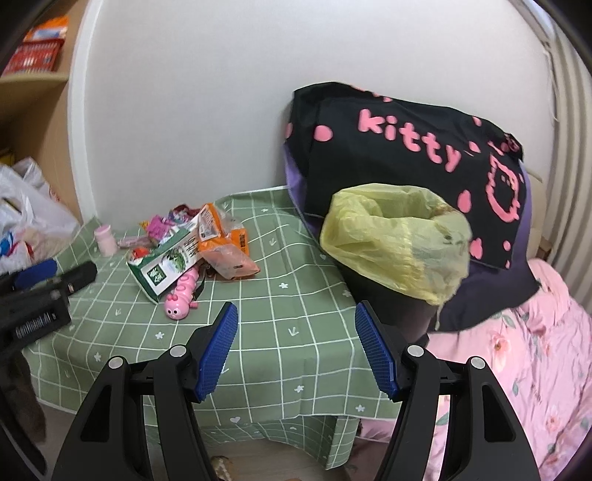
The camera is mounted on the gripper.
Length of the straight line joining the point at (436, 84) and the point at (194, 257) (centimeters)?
80.0 cm
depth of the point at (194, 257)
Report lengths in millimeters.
I'd estimate 360 mm.
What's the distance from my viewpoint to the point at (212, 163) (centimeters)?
The depth is 48.3 cm.
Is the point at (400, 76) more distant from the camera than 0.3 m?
yes
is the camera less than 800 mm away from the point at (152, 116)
yes
